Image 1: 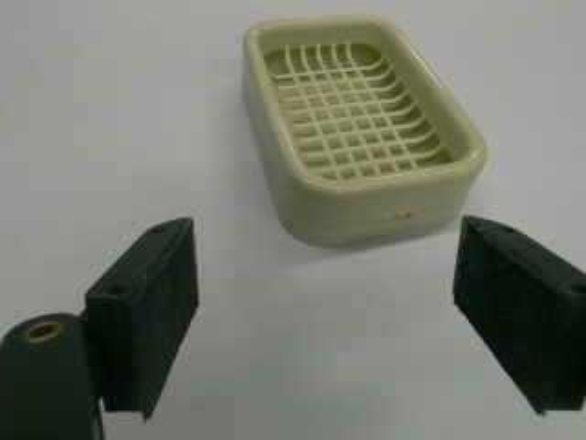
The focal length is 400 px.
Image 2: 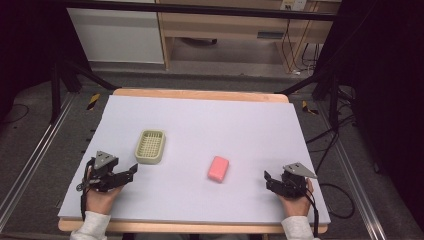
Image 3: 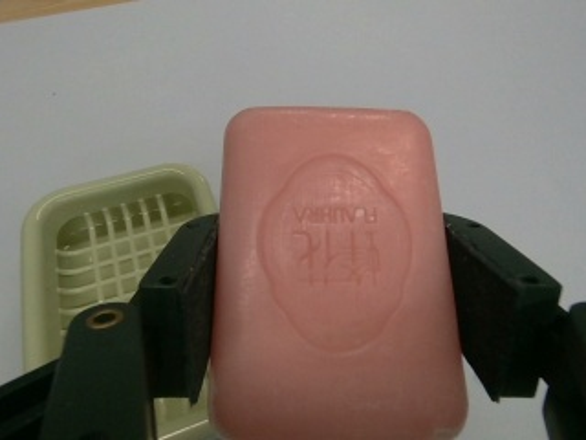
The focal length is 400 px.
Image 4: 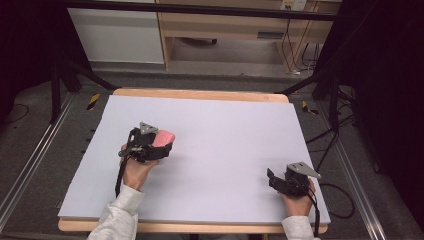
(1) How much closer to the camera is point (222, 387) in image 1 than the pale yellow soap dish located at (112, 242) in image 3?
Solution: 6.0 cm
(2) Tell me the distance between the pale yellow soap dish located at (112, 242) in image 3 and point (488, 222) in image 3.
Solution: 20.1 cm
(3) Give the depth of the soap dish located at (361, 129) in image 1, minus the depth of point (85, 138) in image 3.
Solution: -4.8 cm
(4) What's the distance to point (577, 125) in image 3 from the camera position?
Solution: 27.1 cm
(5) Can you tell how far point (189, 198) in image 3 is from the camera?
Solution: 19.6 cm
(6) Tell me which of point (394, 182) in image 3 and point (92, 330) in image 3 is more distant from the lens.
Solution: point (394, 182) in image 3
